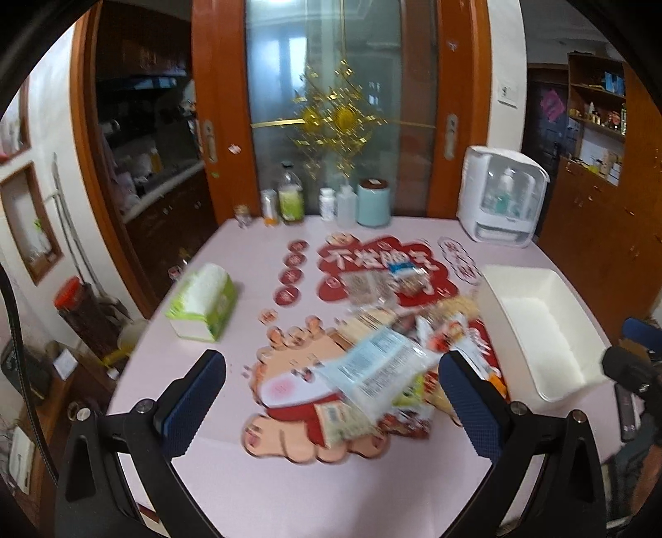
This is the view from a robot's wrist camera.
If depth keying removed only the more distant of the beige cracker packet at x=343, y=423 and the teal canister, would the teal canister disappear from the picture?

Yes.

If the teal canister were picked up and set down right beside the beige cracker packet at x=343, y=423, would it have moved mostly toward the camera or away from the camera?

Toward the camera.

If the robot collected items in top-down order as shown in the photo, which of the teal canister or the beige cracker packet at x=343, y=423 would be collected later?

The beige cracker packet.

